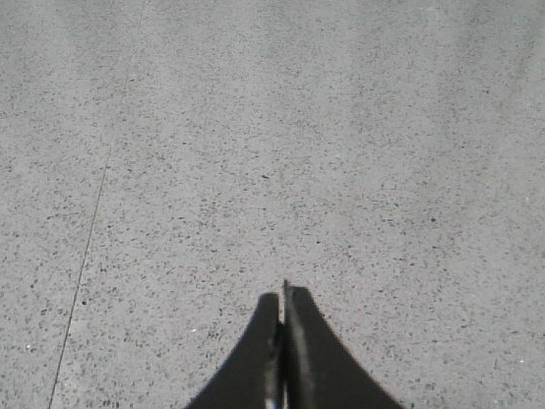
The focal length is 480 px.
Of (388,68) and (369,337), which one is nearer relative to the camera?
(369,337)

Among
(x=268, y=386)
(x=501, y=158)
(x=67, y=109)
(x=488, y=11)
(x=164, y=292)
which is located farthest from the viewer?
(x=488, y=11)

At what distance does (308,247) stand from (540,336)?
5.68 inches

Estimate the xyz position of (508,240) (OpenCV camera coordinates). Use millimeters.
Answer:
(158, 24, 327)

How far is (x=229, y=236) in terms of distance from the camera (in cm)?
33.2

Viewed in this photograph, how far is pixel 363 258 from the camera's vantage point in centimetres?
31.8

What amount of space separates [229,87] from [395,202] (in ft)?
0.655

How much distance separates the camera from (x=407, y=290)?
30.1cm

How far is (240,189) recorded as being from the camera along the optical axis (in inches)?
14.32

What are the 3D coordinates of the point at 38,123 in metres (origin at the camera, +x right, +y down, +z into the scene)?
(-0.202, -0.070, 0.422)

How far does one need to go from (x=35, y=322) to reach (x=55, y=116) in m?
0.208

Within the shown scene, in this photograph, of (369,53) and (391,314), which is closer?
(391,314)

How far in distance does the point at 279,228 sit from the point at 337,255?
45 millimetres

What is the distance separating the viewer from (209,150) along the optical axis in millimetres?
395

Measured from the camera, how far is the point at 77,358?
0.274 m

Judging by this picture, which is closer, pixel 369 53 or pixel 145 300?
pixel 145 300

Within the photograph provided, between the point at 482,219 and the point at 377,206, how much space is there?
0.072 m

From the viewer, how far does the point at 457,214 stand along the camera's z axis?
343 mm

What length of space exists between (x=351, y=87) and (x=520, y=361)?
27.9cm

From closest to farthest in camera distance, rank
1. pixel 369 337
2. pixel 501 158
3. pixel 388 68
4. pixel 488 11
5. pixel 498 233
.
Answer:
1. pixel 369 337
2. pixel 498 233
3. pixel 501 158
4. pixel 388 68
5. pixel 488 11

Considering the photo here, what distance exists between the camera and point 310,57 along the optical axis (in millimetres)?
494

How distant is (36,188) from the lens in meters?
0.367

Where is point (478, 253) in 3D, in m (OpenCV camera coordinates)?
(0.135, 0.032, 0.319)
